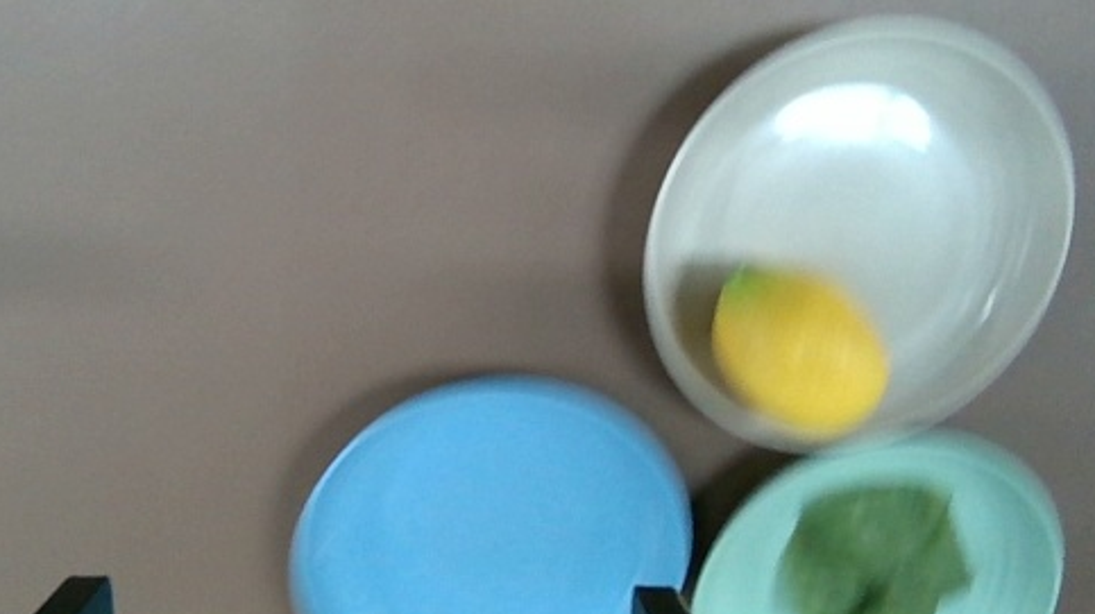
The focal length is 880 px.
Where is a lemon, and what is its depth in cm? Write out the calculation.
Position in the image: (801, 354)
Edge pixels: (716, 307), (882, 390)
Size in pixels = √((882 − 716)² + (390 − 307)²) = 186 px
True size ≈ 7.8 cm
Distance from the camera = focal length × true size / size in pixels = 880 × 7.8 / 186 = 36.9 cm
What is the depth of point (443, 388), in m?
0.437
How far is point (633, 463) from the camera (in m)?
0.436
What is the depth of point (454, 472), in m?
0.446
